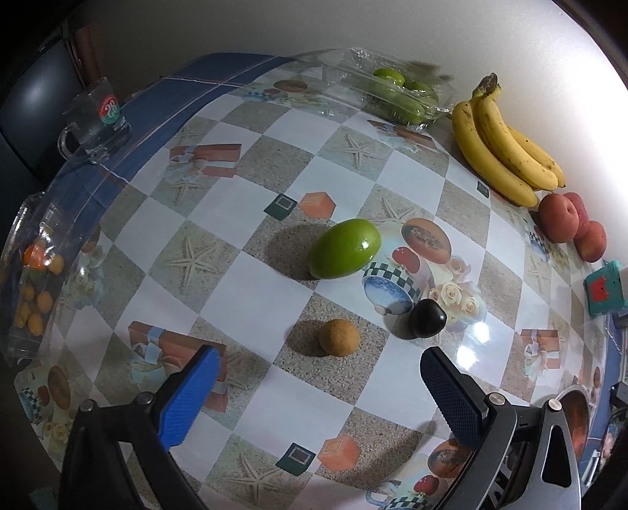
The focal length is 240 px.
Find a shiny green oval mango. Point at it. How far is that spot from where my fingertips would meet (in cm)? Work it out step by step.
Where the fingertips would meet: pixel (317, 338), depth ≈ 13.1 cm
Shiny green oval mango: pixel (344, 249), depth ≈ 16.0 cm
Forward = object depth - fingertip depth = 16.0 - 13.1 = 2.9 cm
Right of the fingertips ≈ 1.8 cm
Down from the fingertips ≈ -5.3 cm
Total distance = √(forward² + right² + down²) = √(2.9² + 1.8² + (-5.3)²) = 6.3 cm
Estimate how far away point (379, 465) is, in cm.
13.9
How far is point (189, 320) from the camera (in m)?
0.165
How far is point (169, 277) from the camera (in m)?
0.175
